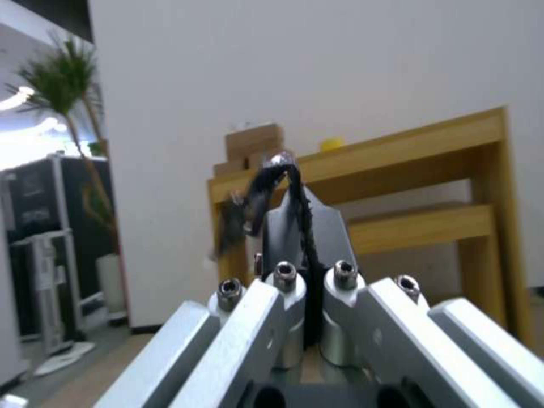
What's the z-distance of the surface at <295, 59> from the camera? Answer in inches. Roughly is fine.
71in
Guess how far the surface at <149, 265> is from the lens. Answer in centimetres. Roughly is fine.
222cm
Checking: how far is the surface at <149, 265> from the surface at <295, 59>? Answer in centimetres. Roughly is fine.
162cm
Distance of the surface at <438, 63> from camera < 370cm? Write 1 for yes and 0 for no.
1
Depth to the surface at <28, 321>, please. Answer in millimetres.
2530mm
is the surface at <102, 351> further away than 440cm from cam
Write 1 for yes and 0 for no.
0
